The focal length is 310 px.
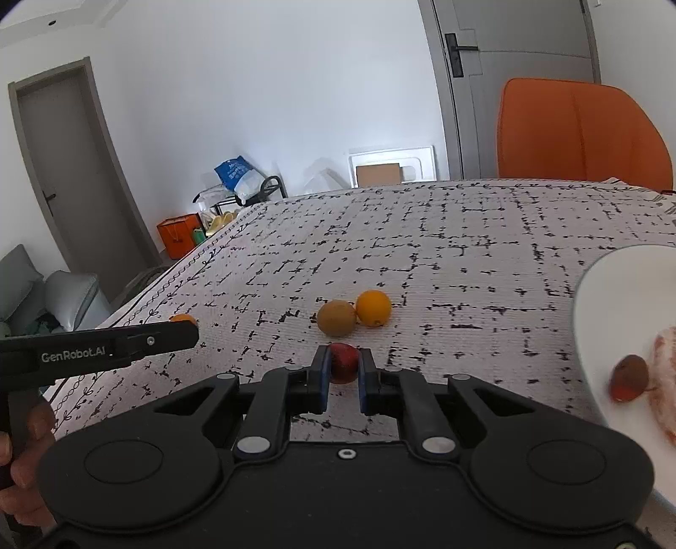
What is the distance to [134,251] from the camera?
228.9cm

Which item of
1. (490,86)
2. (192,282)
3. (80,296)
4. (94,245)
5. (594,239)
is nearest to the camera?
(594,239)

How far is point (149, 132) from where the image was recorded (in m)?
1.904

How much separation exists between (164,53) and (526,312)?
8.136 ft

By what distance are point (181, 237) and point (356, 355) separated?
8.193 ft

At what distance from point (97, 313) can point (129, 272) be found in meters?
1.308

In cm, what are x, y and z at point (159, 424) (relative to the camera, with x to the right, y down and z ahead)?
(-4.2, 3.3, 5.6)

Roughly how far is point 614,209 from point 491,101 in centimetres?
131.7

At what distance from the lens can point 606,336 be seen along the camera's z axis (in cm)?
13.3

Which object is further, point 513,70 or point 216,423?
point 513,70

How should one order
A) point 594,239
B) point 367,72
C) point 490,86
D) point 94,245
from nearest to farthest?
point 594,239
point 490,86
point 367,72
point 94,245

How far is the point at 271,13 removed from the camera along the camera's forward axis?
4.070 ft

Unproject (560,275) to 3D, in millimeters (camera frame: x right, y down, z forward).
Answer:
(168, -2, 209)

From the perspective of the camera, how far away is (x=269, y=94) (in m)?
1.561

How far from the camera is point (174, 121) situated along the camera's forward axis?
180.6 cm

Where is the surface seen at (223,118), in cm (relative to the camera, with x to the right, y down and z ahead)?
(-79.6, -102.6, 172.5)

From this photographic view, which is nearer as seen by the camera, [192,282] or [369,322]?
[369,322]

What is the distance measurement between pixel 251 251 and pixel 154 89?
2.279 m

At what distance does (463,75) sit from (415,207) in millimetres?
1325

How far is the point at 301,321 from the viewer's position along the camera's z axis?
0.238 m

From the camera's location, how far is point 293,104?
1.571 meters

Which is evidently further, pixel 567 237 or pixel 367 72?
pixel 367 72

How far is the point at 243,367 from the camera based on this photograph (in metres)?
0.212
